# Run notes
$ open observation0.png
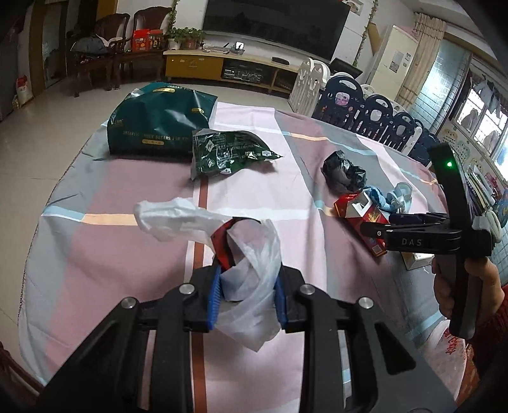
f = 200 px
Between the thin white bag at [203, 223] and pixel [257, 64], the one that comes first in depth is the thin white bag at [203, 223].
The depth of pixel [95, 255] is 0.14 m.
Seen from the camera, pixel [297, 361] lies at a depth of 0.12 m.
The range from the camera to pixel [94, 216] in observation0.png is 0.17 m.
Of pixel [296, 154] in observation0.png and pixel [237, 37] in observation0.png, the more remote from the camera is pixel [237, 37] in observation0.png.
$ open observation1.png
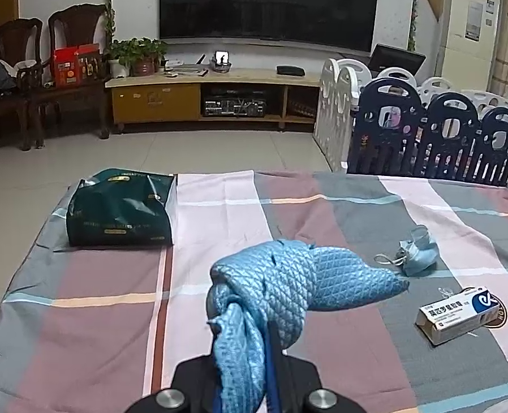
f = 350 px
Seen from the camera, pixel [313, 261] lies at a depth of 0.15 m.
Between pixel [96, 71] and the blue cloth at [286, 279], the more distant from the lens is pixel [96, 71].
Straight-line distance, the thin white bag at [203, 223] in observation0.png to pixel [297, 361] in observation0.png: 0.14 m.
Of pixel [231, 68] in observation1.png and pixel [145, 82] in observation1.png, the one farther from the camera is pixel [231, 68] in observation1.png.
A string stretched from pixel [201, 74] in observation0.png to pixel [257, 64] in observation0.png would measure 0.61 m.
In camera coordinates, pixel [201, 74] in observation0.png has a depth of 1.71 m.
